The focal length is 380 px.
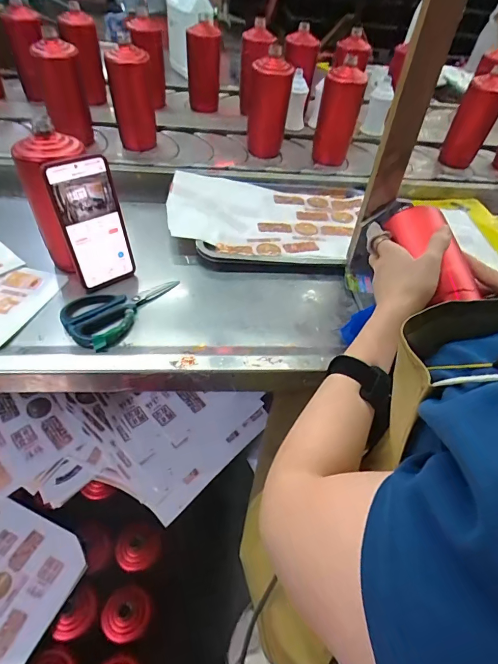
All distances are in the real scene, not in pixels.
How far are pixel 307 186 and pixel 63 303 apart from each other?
0.545m

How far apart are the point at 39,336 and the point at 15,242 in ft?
0.648

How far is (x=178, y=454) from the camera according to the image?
65.8 cm

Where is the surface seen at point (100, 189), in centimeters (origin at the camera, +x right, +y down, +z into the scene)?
(-19.2, -18.4, 49.5)

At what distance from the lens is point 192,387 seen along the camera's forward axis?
0.473 metres

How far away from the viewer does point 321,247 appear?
660 millimetres

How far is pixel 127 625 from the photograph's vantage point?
62.9 cm

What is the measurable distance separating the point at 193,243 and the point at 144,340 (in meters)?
0.210

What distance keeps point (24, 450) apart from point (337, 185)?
30.39 inches

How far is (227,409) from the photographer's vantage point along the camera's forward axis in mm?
726

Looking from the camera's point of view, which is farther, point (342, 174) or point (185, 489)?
point (342, 174)

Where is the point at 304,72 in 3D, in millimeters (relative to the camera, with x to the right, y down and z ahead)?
(133, -624, 922)

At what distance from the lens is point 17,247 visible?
1.910 ft

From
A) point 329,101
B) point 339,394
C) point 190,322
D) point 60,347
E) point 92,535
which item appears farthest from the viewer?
point 329,101

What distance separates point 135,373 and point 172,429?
257 mm

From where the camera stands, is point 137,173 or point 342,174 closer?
point 137,173

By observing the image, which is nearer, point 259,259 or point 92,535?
point 259,259

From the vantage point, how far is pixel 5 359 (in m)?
0.444

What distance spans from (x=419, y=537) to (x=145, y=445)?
1.922 feet

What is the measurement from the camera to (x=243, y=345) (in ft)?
1.634

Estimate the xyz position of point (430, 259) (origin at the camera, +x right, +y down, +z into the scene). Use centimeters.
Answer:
(20.0, -7.9, 42.3)

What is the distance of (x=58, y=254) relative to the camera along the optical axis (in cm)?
56.9

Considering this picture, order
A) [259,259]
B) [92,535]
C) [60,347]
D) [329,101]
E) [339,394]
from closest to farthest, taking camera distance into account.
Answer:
[339,394] < [60,347] < [259,259] < [92,535] < [329,101]
